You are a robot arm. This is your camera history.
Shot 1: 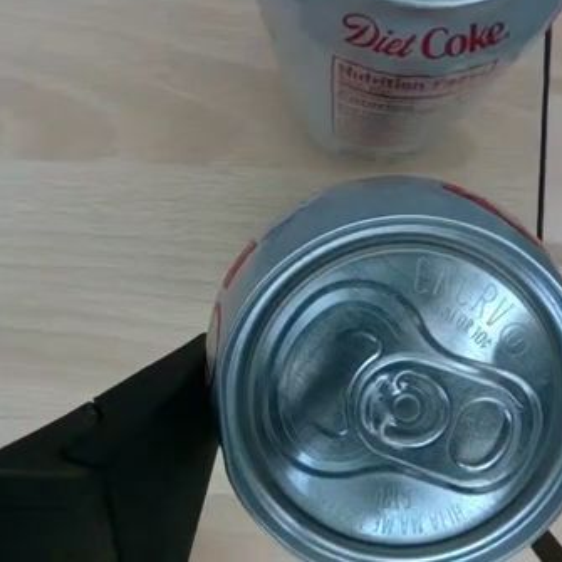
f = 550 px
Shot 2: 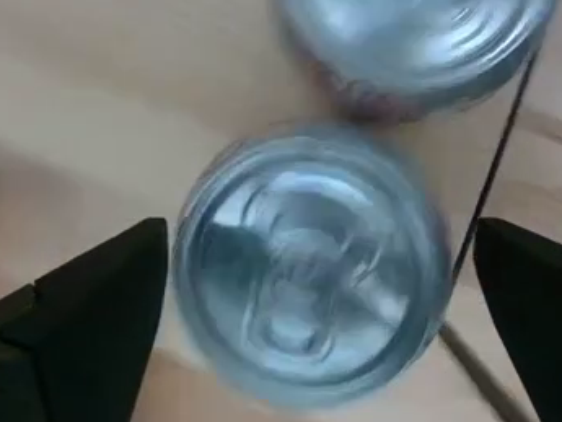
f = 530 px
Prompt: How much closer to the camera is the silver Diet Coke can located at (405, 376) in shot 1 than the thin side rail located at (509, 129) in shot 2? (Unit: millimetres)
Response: 163 mm

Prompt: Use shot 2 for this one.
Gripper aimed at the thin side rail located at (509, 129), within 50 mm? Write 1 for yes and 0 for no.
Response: 0

